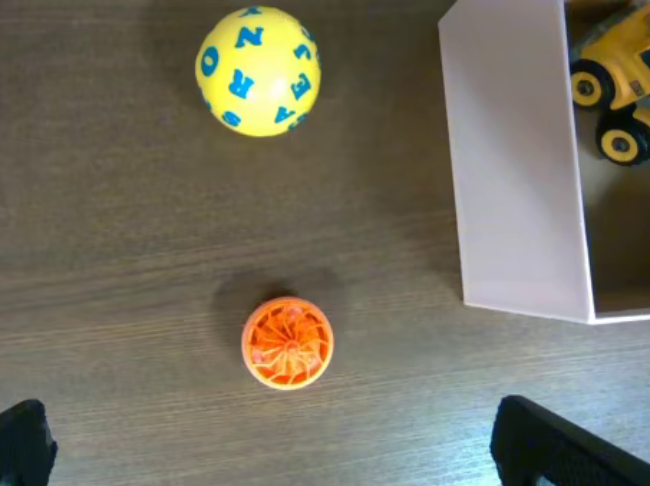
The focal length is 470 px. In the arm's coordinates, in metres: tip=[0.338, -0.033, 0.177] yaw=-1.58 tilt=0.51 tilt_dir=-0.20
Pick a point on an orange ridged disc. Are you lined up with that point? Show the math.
Orange ridged disc: at (286, 343)
Going straight down, the gripper lands at: (244, 333)
Gap right in the image ≈ 0.022 m
Gap up in the image ≈ -0.005 m
Image right, in the arm's axes = (cos(yaw), sin(yaw)) = (cos(-1.58), sin(-1.58)) = (-0.009, -1.000)
Image up, in the arm's axes = (-sin(yaw), cos(yaw)) = (1.000, -0.009)
Move = gap right * image right + gap up * image up = 0.022 * (-0.009, -1.000) + (-0.005) * (1.000, -0.009) = (-0.005, -0.022) m
Target = tip + move = (0.338, -0.033) + (-0.005, -0.022) = (0.333, -0.055) m
Length of the move = sqrt((-0.005)^2 + (-0.022)^2) = 0.023 m
Lined up (within 0.02 m)? 0.023 >= 0.02, so no
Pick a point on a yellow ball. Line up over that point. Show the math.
Yellow ball: at (257, 59)
Going straight down, the gripper lands at: (244, 333)
Gap right in the image ≈ 0.003 m
Gap up in the image ≈ 0.136 m
Image right, in the arm's axes = (cos(yaw), sin(yaw)) = (cos(-1.58), sin(-1.58)) = (-0.009, -1.000)
Image up, in the arm's axes = (-sin(yaw), cos(yaw)) = (1.000, -0.009)
Move = gap right * image right + gap up * image up = 0.003 * (-0.009, -1.000) + 0.136 * (1.000, -0.009) = (0.136, -0.004) m
Target = tip + move = (0.338, -0.033) + (0.136, -0.004) = (0.474, -0.037) m
Length of the move = sqrt(0.136^2 + (-0.004)^2) = 0.136 m
Lined up before moving (within 0.02 m)? 0.136 >= 0.02, so no
